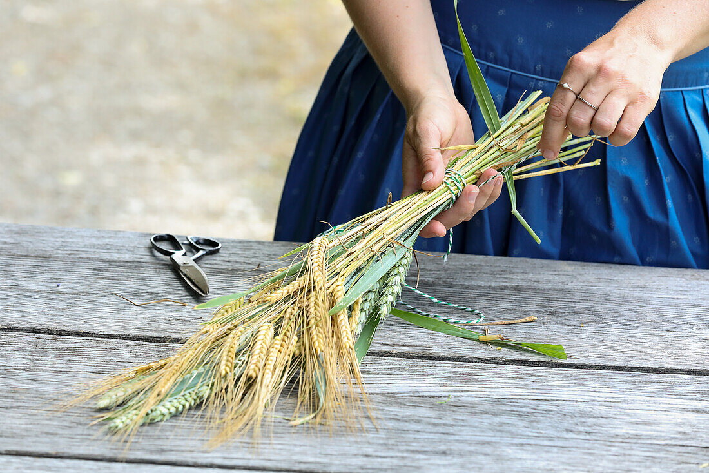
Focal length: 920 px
**Which has the larger distance to the camera, the scissors at pixel column 185, row 260 or the bundle of grain stalks at pixel column 324, row 302? Use a full sentence.**
Out of the scissors at pixel column 185, row 260 and the bundle of grain stalks at pixel column 324, row 302, the one further from the camera is the scissors.

**What's the spatial distance between the bundle of grain stalks at pixel column 324, row 302 and the scissors at pixel column 185, row 260? Use a full sentence.**
As the crow flies, the bundle of grain stalks at pixel column 324, row 302 to the scissors at pixel column 185, row 260 is 9.7 inches.

**In the real world, how wide is the scissors at pixel column 185, row 260? Use a full sentence.**
A gripper closing on the scissors at pixel column 185, row 260 needs an opening of about 2.1 inches.

